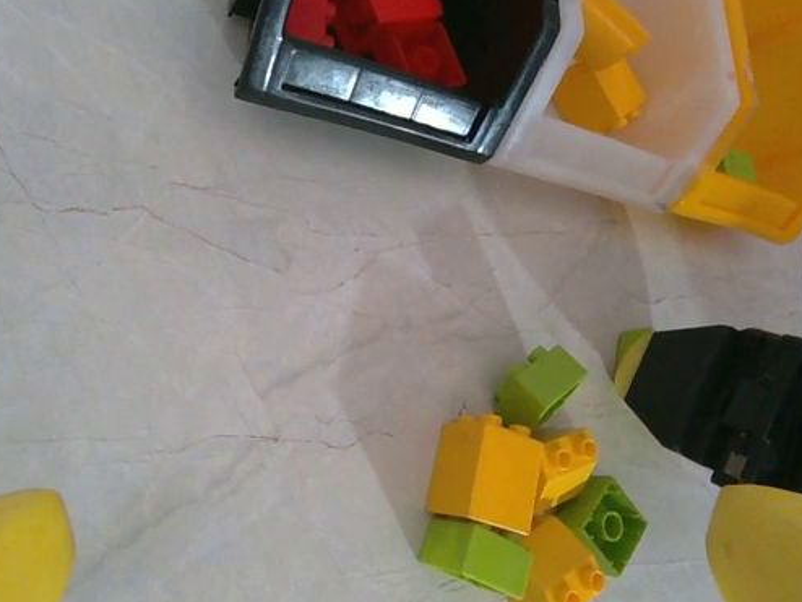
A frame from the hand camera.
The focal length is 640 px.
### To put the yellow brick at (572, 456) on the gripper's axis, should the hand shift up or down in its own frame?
To aim directly at the yellow brick at (572, 456), the end effector must shift, in its own frame, down.

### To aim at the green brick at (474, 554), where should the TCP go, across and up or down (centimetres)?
Go 3.5 centimeters to the right and 12.8 centimeters down.

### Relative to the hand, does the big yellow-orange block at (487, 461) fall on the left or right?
The big yellow-orange block at (487, 461)? right.

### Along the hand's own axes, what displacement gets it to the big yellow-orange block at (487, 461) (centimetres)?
The TCP reaches the big yellow-orange block at (487, 461) after a tool-frame translation of 4.1 centimeters to the right, 10.4 centimeters down and 12.9 centimeters forward.

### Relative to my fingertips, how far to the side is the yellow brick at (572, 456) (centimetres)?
Best guess: 8.2 centimeters to the right.

